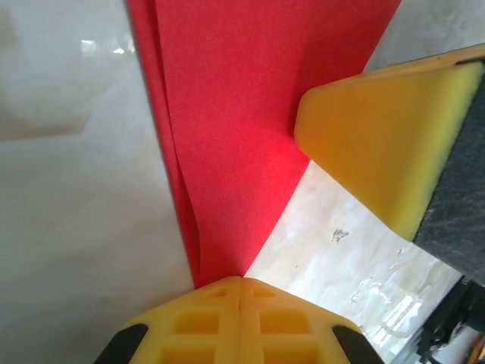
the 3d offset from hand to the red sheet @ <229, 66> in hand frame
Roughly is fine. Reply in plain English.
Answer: Head 0 cm to the left, 7 cm up and 0 cm forward.
